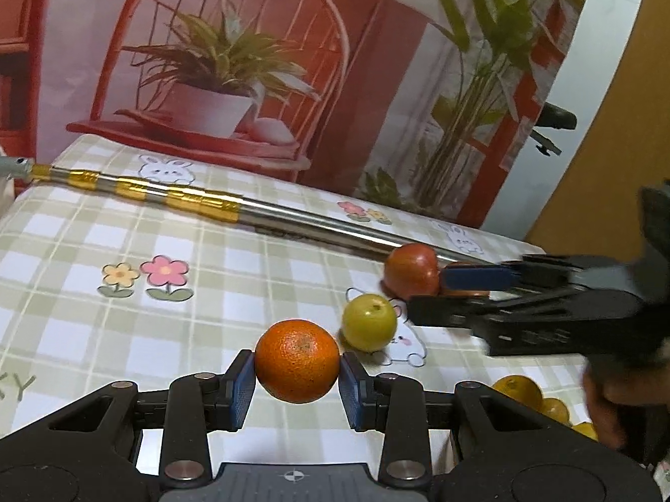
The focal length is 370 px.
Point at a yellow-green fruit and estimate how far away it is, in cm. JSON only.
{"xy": [370, 322], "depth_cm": 27.8}
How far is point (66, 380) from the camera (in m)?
0.193
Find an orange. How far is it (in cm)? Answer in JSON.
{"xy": [297, 360], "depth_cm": 12.9}
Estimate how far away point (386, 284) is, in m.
0.387
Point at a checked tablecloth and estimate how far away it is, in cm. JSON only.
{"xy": [101, 293], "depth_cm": 25.5}
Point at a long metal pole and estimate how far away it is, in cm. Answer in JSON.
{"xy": [252, 213], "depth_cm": 37.9}
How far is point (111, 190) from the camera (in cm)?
34.7
